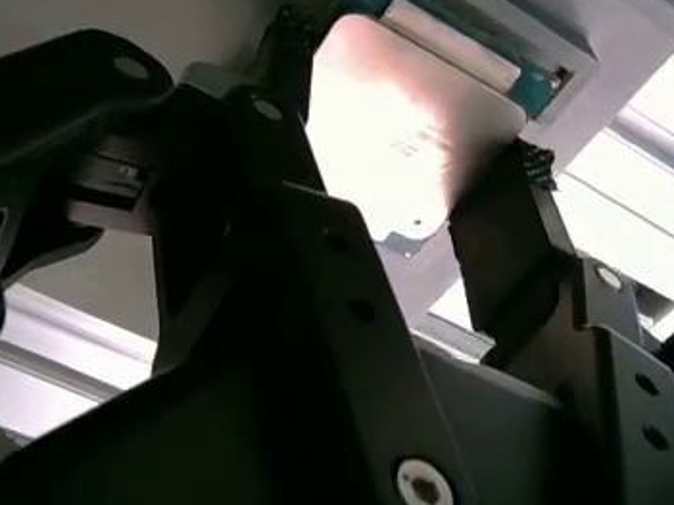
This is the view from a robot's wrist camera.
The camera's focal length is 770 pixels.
The picture puts point <550, 135> at a depth of seventeen centimetres.
Point <281, 492> appears at a camera distance of seven centimetres.
From the lens, point <663, 72> is about seventeen centimetres away.
From point <561, 231> to point <663, 72> it is six centimetres.
Point <561, 231> is at a depth of thirteen centimetres.
Point <590, 131> has a depth from the camera of seventeen centimetres.
From the look of it, point <509, 39> is fourteen centimetres from the camera.
The real-world distance between point <388, 386> and point <590, 131> is approximately twelve centimetres.
